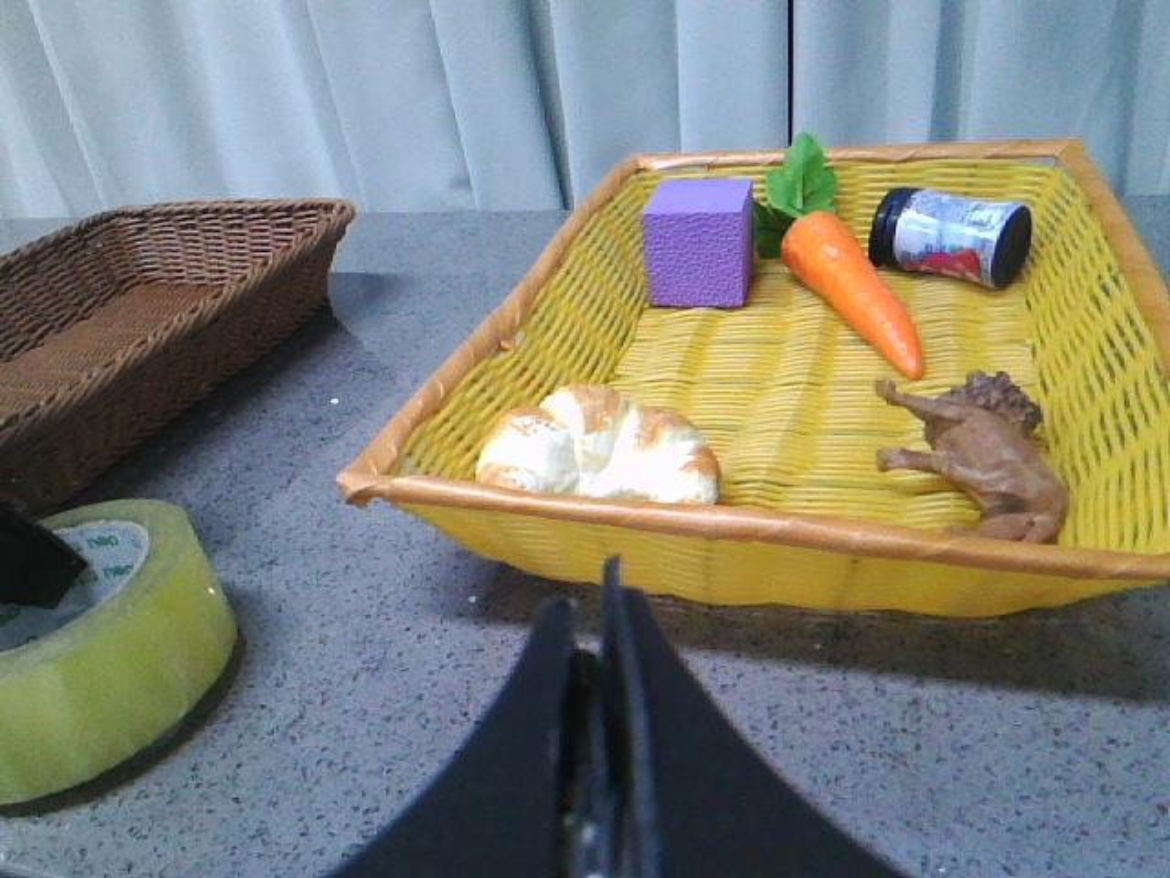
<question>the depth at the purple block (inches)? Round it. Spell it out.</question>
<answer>Twenty inches.</answer>
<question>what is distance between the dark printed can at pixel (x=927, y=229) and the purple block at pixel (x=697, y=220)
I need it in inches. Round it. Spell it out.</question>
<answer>Five inches.</answer>
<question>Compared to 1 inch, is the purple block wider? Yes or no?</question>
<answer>Yes.</answer>
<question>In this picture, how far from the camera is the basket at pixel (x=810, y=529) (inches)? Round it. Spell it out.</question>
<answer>Eleven inches.</answer>
